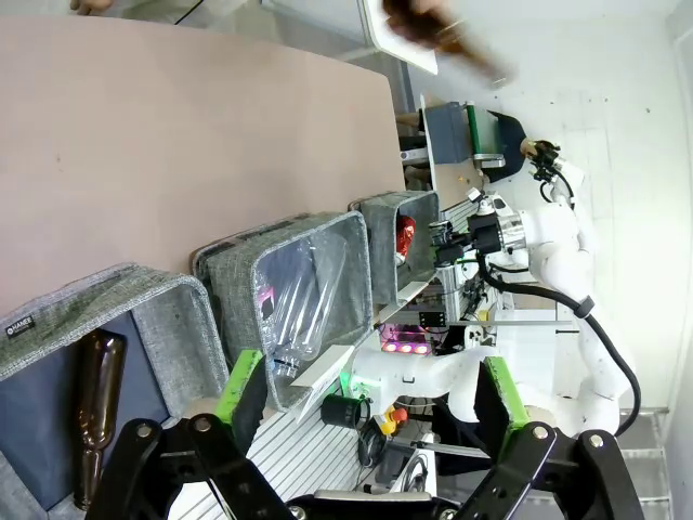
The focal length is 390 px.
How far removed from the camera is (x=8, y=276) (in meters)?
0.276

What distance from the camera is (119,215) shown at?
0.388 m

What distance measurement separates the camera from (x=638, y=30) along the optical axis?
1.939 metres

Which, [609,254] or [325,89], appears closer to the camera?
[325,89]

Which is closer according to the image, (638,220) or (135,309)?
(135,309)

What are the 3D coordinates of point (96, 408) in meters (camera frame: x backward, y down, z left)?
(-0.318, 0.142, 0.248)

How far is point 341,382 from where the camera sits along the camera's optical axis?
101.4 centimetres

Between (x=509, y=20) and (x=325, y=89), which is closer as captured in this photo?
(x=325, y=89)

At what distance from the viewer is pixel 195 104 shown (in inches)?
18.65

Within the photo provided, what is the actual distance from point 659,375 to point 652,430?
528mm

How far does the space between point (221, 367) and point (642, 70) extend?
3.249 meters

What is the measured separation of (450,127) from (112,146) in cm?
169.0

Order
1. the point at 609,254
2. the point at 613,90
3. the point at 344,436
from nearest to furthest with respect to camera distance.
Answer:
the point at 344,436 < the point at 613,90 < the point at 609,254

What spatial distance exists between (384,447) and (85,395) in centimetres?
105.9

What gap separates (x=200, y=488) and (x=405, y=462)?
81.2 centimetres

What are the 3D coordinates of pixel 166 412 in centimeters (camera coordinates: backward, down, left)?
(-41.9, 17.7, 21.8)

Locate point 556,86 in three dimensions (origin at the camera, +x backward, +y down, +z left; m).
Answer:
(-2.481, -1.367, -1.596)

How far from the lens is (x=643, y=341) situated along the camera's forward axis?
2581 mm

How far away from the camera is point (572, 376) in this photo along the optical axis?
115.39 inches

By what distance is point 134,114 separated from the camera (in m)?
0.396

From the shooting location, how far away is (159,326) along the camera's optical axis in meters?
0.397

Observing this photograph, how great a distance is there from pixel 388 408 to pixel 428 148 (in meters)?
1.270

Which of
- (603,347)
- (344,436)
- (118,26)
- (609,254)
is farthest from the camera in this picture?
(609,254)
